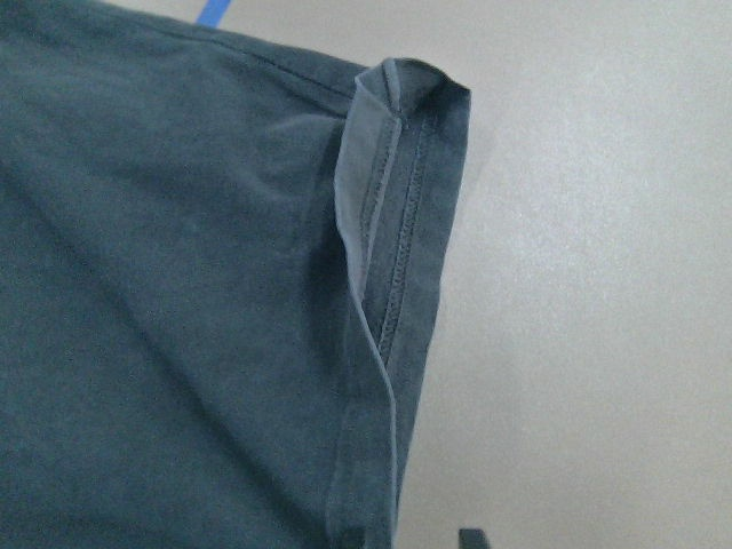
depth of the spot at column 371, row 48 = 24 cm
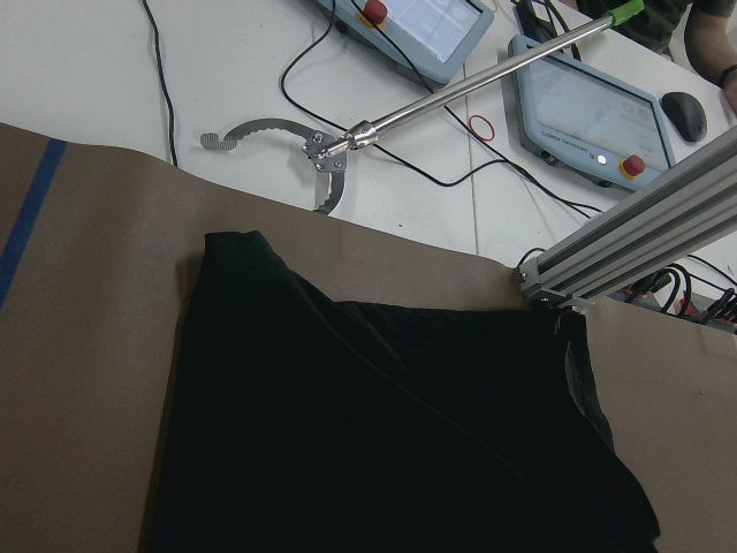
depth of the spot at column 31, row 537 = 26 cm
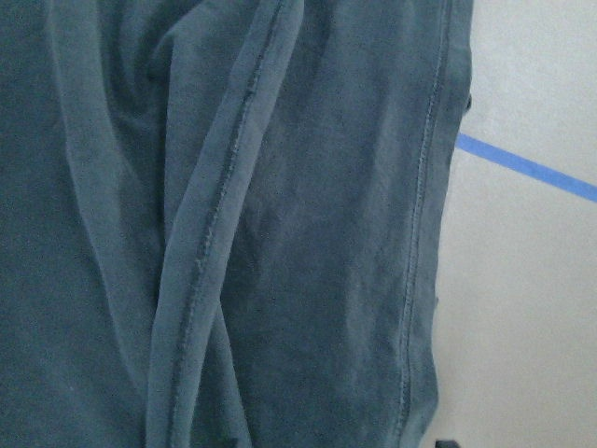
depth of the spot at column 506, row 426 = 22 cm
